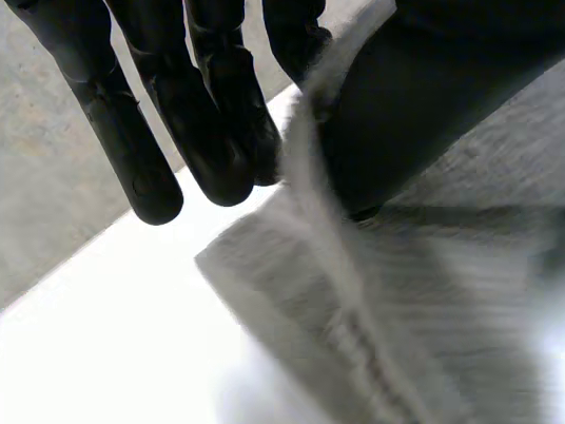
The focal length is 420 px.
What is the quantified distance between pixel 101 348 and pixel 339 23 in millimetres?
676

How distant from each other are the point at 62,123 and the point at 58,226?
0.153 meters

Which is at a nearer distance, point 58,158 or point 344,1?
point 58,158

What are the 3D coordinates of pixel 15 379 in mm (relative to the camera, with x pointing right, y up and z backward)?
(-277, -173, -420)

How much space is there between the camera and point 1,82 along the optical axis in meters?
0.549

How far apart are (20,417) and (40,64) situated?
17.73 inches

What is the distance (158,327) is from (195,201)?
0.216m

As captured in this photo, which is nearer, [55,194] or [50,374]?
[50,374]

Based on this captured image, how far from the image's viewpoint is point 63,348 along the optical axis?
43.4 centimetres

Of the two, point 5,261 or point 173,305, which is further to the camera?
point 5,261

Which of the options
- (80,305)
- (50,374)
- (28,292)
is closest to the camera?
(50,374)

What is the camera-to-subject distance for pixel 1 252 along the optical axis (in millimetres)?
588

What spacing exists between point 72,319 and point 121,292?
6.9 centimetres

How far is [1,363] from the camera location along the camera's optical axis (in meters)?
0.463

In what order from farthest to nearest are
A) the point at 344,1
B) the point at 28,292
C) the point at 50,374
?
1. the point at 344,1
2. the point at 28,292
3. the point at 50,374

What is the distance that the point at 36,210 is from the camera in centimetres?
59.8

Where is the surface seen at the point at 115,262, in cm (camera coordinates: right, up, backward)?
(-22.1, -6.6, -54.2)

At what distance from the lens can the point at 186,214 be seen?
0.553m

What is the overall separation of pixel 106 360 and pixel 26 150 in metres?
0.359

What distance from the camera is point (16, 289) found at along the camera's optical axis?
0.604m

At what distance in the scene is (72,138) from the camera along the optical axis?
602mm

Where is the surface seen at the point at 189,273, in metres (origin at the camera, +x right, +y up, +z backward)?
(-0.100, -0.066, -0.443)

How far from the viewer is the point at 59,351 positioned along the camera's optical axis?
43.2cm
